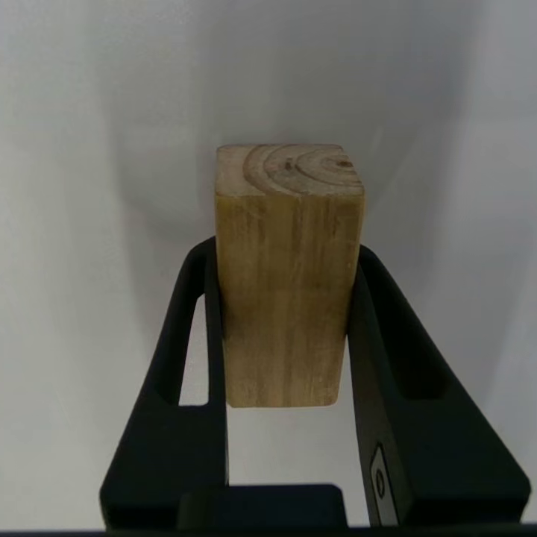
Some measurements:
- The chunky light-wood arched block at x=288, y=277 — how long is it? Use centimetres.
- approximately 6.4 centimetres
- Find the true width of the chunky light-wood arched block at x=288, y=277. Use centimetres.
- approximately 2.9 centimetres
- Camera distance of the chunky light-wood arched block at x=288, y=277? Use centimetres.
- approximately 10.1 centimetres
